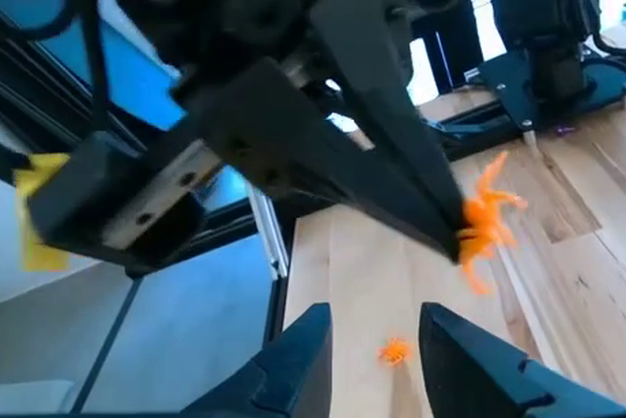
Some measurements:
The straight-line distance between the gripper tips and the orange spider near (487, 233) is 4cm.
